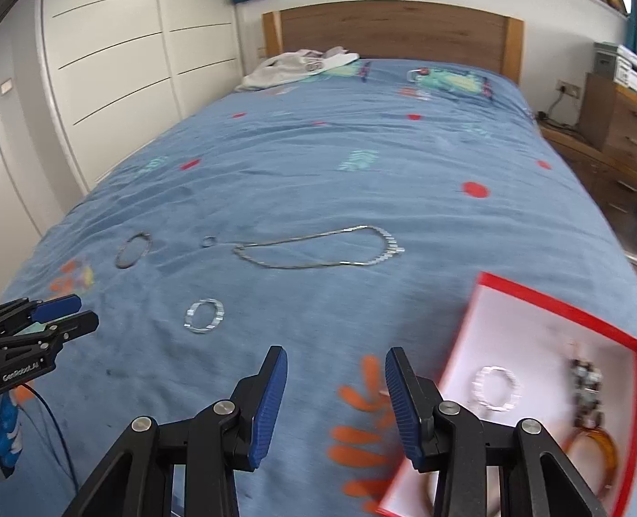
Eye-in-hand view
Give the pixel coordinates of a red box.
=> (560, 309)
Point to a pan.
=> can't see any pan
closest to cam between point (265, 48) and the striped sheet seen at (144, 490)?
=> no striped sheet visible
